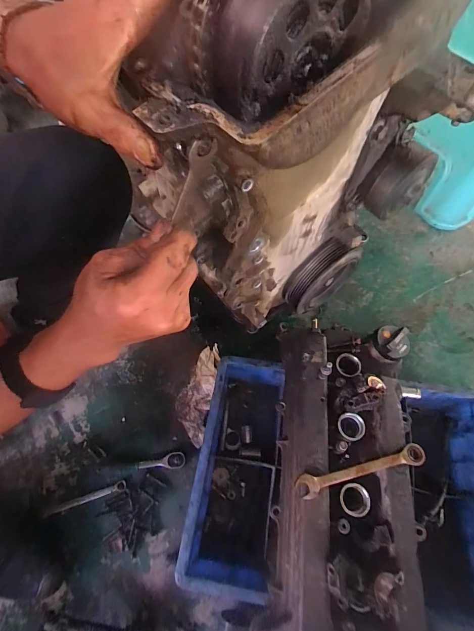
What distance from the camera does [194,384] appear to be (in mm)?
615

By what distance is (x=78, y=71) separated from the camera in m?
0.18

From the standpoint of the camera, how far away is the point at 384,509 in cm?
38.1

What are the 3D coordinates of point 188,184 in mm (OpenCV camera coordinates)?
(-31, -84, 205)

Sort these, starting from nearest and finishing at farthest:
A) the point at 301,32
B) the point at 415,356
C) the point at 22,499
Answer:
the point at 301,32, the point at 22,499, the point at 415,356

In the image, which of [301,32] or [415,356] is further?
[415,356]

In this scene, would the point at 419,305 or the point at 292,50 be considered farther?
the point at 419,305

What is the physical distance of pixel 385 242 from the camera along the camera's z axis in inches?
30.95

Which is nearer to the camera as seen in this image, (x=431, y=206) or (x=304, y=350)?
(x=304, y=350)

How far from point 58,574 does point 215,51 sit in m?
0.67

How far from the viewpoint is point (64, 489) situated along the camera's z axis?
537mm

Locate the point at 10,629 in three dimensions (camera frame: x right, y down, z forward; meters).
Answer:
(-0.321, 0.447, 0.454)

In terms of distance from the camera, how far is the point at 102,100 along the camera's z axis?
0.617ft

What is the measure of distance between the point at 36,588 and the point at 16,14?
667 mm

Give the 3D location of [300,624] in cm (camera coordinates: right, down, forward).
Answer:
(6.5, 31.4, 32.5)

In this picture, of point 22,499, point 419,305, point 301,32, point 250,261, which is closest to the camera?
point 301,32

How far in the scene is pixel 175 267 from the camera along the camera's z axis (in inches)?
8.43

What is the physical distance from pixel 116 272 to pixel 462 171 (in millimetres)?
807

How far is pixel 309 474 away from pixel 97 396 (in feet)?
1.37

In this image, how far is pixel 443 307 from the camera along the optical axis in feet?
2.35

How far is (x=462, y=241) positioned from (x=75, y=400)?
0.94m

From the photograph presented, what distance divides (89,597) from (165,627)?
0.12m

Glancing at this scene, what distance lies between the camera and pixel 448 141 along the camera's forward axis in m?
0.70
